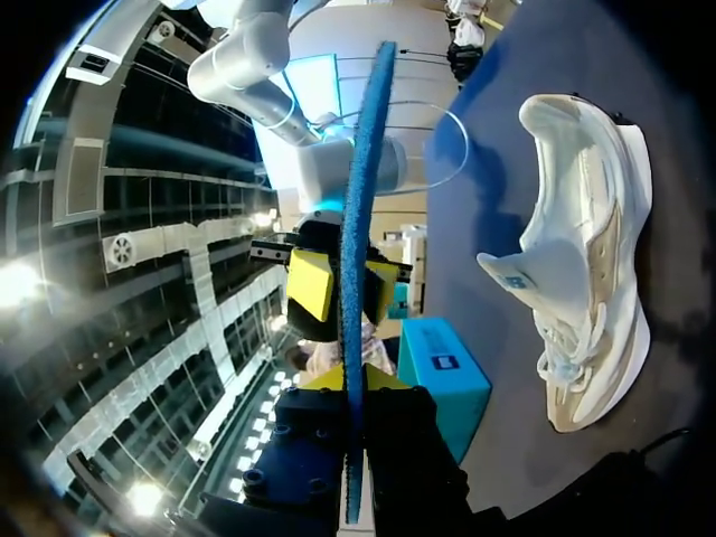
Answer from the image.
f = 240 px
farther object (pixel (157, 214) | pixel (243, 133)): pixel (243, 133)
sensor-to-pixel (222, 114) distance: 3.73 m
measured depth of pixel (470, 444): 0.39 m
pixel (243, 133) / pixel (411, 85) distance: 4.63 m
